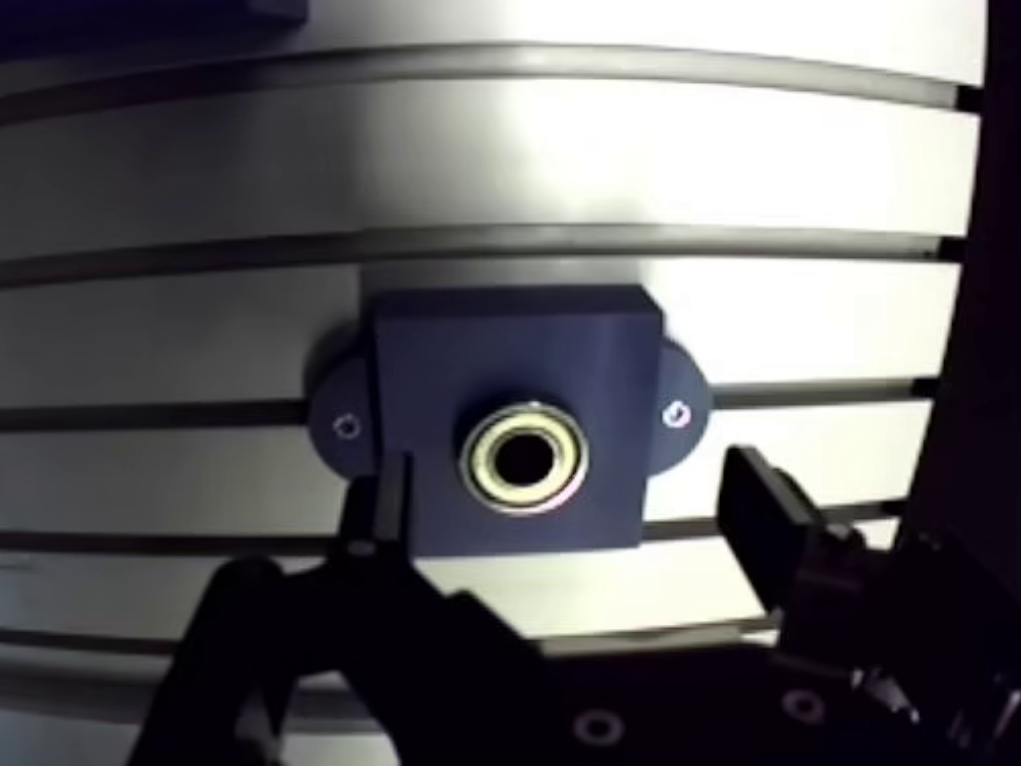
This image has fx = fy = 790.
[INFO] distance camera to the housing: 20 centimeters
[INFO] the housing longest visible dimension: 12 centimeters
[INFO] the bearing distance from lens: 21 centimeters
[INFO] width (the housing): 8 centimeters
